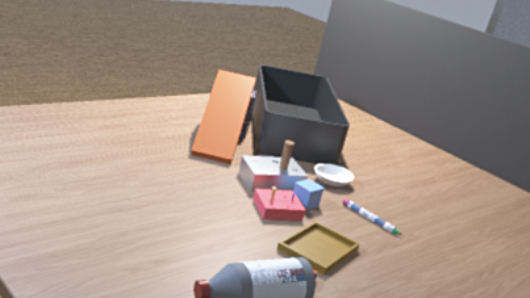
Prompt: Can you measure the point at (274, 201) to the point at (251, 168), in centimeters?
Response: ~10.7 cm

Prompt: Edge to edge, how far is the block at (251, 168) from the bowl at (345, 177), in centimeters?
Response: ~4.9 cm

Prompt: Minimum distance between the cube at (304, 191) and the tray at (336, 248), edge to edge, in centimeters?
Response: ~6.6 cm

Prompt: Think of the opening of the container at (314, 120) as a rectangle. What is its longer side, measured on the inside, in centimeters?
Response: ~39.6 cm

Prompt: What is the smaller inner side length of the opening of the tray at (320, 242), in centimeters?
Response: ~8.5 cm

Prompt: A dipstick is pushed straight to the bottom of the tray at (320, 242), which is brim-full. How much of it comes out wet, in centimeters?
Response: ~0.9 cm

